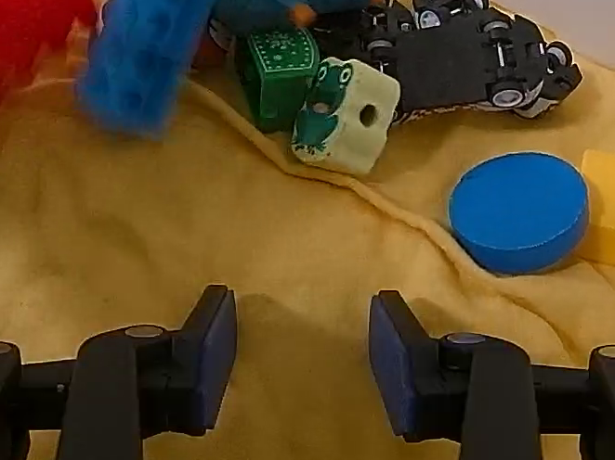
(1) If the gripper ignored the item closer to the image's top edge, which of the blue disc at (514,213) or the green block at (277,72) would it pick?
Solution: the blue disc
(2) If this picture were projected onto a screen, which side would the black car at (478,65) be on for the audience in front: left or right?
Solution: right
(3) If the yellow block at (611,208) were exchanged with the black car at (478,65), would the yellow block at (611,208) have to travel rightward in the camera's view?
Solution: no
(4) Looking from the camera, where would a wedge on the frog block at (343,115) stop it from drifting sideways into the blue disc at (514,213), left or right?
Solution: right
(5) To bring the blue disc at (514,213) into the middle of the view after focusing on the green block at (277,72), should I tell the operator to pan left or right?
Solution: right
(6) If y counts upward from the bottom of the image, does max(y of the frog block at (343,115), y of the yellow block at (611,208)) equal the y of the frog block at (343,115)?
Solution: yes
